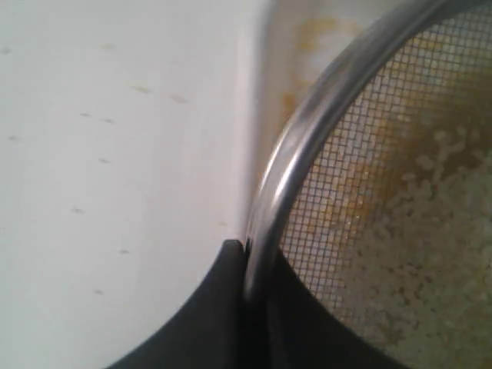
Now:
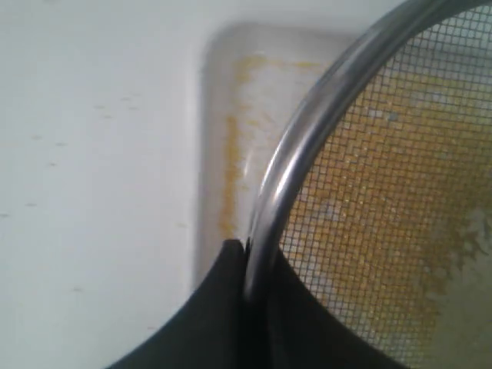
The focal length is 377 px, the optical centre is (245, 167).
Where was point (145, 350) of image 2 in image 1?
on the gripper
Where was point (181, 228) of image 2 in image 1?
[219, 223]
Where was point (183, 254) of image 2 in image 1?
hidden
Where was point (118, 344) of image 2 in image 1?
hidden
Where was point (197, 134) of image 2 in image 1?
[246, 112]
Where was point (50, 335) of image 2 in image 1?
[64, 336]
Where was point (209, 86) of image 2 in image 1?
[265, 54]
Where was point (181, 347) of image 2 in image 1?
on the gripper
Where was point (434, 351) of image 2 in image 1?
out of view
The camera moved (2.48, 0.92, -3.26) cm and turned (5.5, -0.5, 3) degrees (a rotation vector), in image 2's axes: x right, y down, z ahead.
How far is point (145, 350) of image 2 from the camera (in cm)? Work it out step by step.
Same point in image 1: it moves with the camera, so can't triangulate
Estimated depth ≈ 6.4 cm
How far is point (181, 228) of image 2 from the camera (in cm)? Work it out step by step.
Same point in image 1: (219, 223)
Lens distortion: small
Corrected for the turn = (219, 223) rotated by (-5.5, 0.5, -3) degrees = (226, 262)
Disparity in x = 226 − 181 = 45 px
Pixels from centre = 226 − 245 = -19 px
Depth = (focal length × move right − pixels from centre × move ahead) / disparity = (377 × 2.48 − (-19) × (-3.26)) / 45 = (934.96 − 61.94) / 45 = 873.02 / 45 = 19.4 cm
